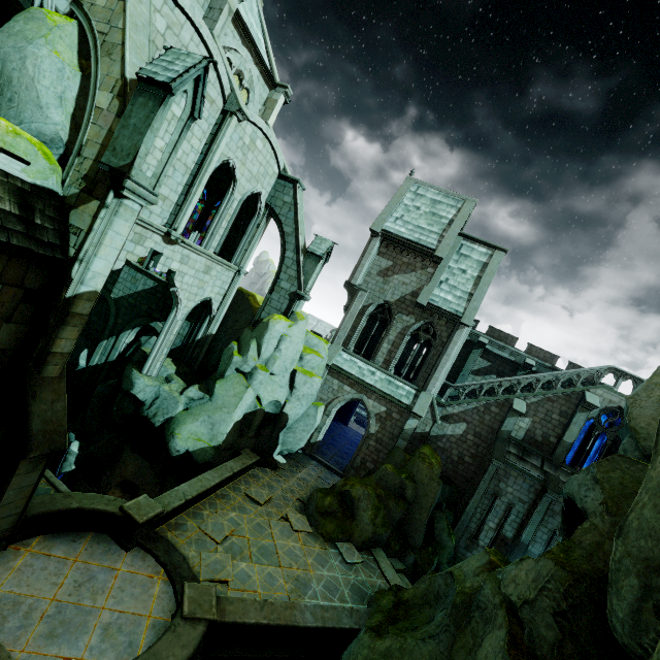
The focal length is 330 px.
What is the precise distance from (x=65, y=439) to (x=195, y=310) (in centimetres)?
1325

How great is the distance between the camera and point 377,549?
1583cm

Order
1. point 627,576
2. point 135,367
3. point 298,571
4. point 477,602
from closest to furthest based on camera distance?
1. point 627,576
2. point 477,602
3. point 298,571
4. point 135,367

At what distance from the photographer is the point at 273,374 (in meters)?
18.4

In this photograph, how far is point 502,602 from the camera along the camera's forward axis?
6949 mm

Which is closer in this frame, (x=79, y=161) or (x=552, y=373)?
(x=79, y=161)

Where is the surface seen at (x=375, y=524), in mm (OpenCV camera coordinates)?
(2163, 9163, 15555)

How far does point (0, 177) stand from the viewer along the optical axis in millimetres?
6910

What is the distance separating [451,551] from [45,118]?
23790 millimetres

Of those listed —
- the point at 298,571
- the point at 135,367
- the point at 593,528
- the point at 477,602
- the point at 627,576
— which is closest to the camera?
the point at 627,576

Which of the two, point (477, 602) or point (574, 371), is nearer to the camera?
point (477, 602)

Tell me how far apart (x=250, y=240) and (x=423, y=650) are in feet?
63.3

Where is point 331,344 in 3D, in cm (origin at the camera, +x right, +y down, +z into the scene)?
(11, 105, 2328)

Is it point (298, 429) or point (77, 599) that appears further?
point (298, 429)

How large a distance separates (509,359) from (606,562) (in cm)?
1880

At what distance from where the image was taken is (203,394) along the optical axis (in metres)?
17.2

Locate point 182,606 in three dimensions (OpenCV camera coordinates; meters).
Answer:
(-3.70, 6.93, 8.26)

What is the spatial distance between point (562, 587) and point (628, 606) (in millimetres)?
1879

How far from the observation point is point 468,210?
23.5 metres

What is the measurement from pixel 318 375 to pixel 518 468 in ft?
42.7

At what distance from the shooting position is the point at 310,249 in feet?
63.1

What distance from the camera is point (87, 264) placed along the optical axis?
25.7ft

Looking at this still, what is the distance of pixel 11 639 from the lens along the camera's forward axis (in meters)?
6.88
